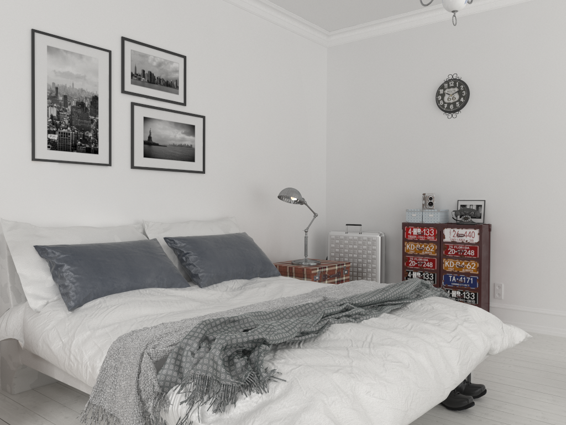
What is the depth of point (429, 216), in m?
4.66
